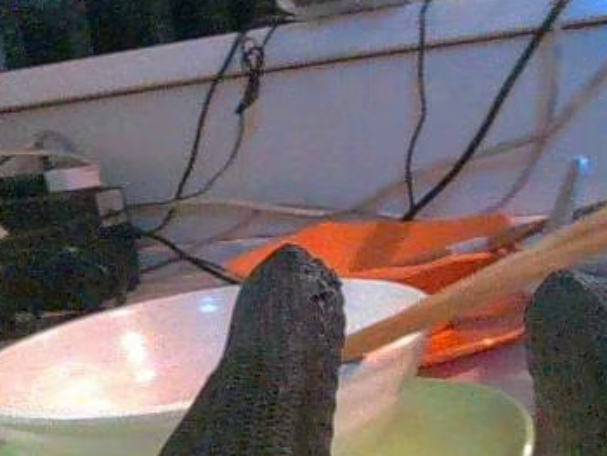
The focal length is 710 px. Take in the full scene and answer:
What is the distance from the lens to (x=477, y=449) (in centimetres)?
25.5

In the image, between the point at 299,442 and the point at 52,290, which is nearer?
the point at 299,442

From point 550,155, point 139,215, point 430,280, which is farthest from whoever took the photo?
point 139,215

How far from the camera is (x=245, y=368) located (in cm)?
7.5

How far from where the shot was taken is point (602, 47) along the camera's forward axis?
0.554 m

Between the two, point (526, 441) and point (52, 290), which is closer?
point (526, 441)

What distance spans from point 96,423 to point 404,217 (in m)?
0.465

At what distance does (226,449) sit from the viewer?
0.212 feet

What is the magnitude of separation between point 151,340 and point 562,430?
24.5cm

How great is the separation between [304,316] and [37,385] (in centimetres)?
20.9

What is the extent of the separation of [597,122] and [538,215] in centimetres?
9.4

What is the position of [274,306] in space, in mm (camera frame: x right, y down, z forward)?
(-3, 10, 87)

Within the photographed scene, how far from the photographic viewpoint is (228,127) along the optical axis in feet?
2.274

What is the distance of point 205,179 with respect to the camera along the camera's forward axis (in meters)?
0.713

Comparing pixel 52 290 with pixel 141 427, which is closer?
pixel 141 427

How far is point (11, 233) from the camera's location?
25.60 inches

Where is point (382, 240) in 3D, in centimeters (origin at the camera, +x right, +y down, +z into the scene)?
(6.0, 1.0, 52.6)

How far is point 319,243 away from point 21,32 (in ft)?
1.521

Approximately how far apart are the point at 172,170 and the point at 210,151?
48 millimetres

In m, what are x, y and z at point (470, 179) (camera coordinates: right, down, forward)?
(0.149, -0.043, 0.617)

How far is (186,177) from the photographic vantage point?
28.34 inches

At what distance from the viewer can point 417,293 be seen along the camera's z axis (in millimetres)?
274

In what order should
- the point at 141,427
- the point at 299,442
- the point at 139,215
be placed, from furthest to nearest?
the point at 139,215
the point at 141,427
the point at 299,442
